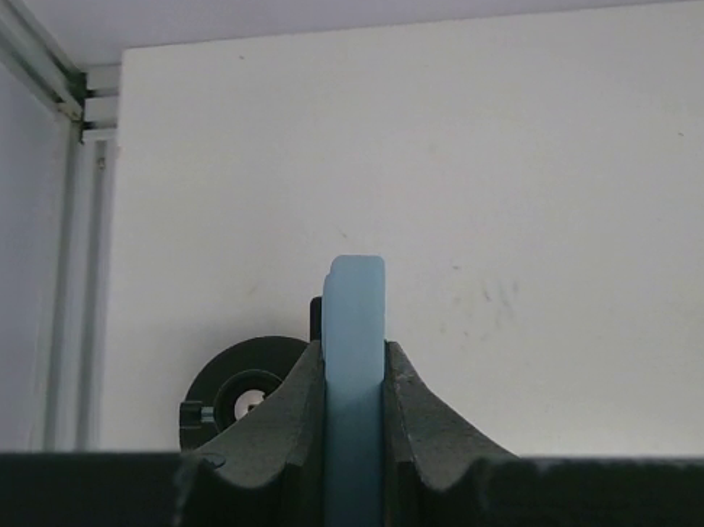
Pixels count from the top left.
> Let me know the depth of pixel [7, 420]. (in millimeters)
393 mm.
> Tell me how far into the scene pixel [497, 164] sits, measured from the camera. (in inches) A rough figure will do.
16 in.
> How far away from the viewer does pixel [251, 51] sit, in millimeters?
466 mm.
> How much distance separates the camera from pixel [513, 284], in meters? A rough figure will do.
0.39 m.
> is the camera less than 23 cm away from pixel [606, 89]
No.
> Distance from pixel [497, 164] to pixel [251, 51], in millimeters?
217 mm.
